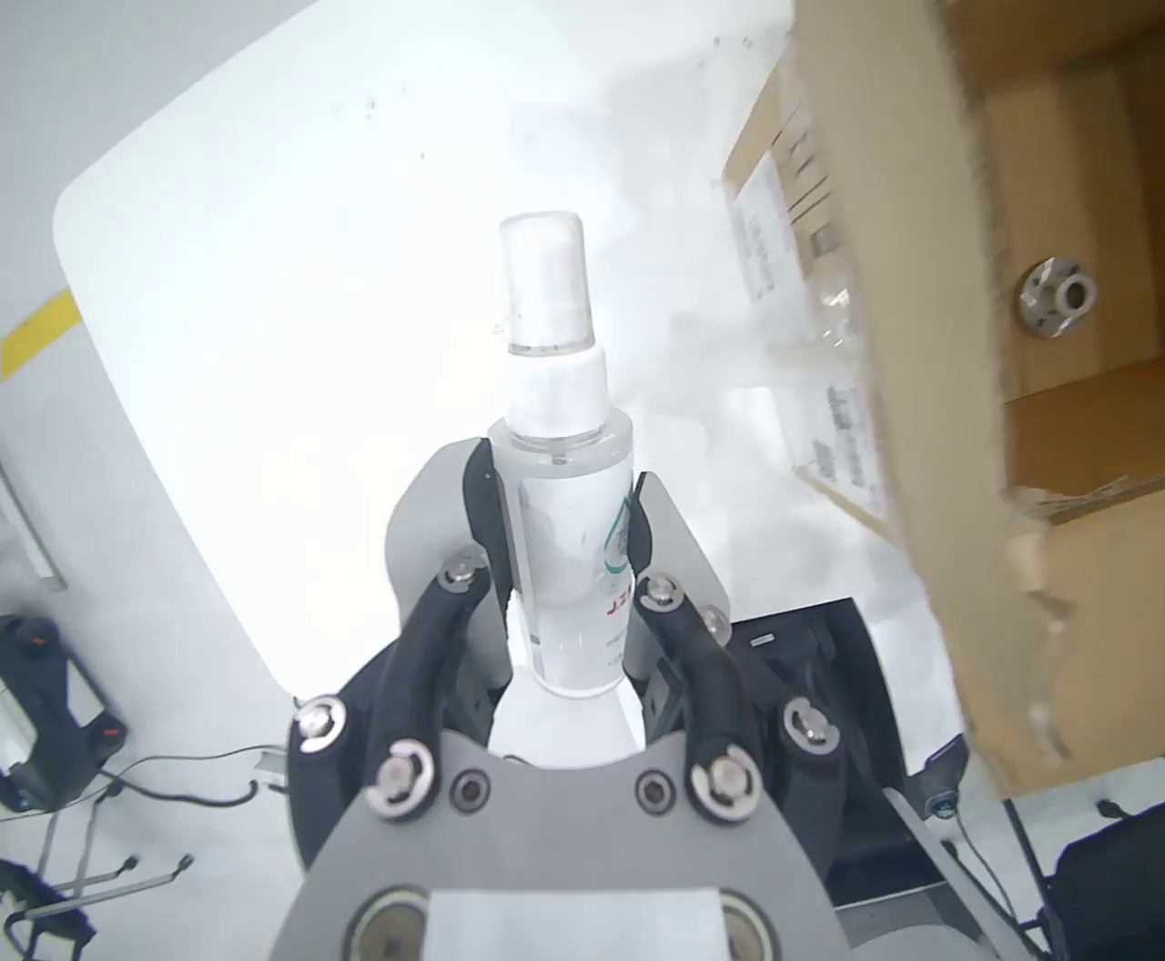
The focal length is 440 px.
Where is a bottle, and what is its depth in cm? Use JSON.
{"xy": [560, 441], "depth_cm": 10.4}
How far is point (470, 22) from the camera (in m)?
0.291
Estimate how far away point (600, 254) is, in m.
0.327
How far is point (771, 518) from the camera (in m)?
0.370
